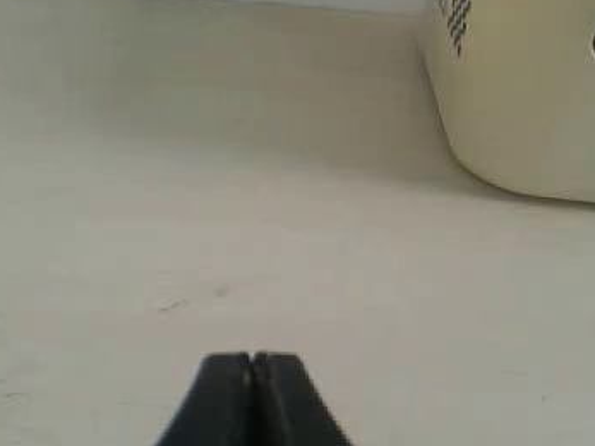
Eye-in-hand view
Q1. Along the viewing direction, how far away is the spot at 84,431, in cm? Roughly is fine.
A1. 32 centimeters

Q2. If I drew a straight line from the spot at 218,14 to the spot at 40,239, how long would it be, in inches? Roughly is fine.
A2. 12 inches

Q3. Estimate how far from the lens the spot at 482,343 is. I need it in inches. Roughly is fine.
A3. 15 inches

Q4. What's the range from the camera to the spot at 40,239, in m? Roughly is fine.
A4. 0.40 meters

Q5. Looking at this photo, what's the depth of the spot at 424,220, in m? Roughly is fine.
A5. 0.46 meters

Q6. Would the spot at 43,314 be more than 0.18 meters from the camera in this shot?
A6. Yep

